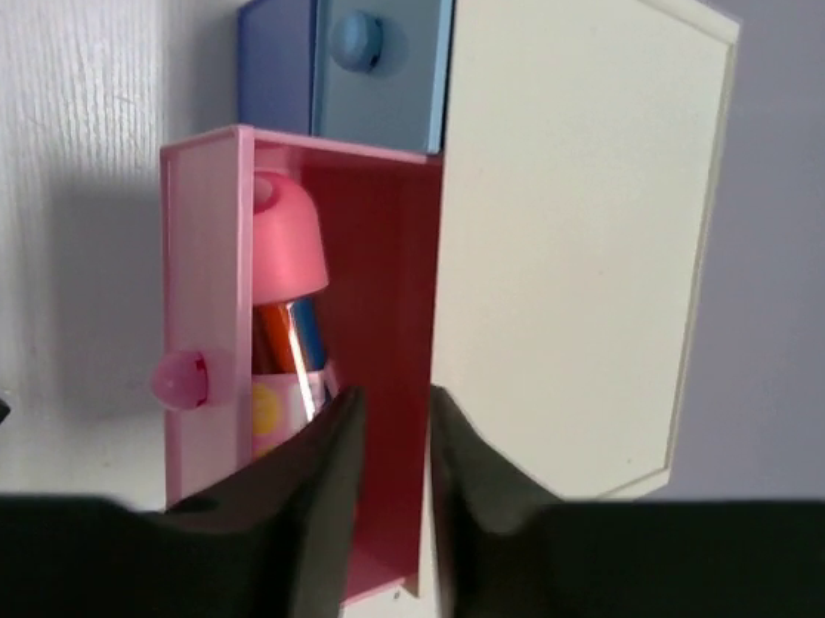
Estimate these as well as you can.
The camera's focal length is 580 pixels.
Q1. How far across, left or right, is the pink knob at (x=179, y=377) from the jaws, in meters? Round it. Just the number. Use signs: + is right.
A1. -0.07

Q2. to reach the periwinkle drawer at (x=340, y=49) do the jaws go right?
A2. no

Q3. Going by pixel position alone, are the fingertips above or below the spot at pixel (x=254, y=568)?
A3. above

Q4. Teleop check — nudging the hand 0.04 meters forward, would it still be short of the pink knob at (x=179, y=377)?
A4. no

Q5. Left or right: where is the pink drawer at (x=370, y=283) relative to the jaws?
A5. left

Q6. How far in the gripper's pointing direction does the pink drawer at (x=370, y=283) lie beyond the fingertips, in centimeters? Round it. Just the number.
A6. 7

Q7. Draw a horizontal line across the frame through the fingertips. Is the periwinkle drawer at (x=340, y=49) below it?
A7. no

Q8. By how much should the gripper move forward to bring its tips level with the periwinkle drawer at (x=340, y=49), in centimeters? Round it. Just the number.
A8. 11

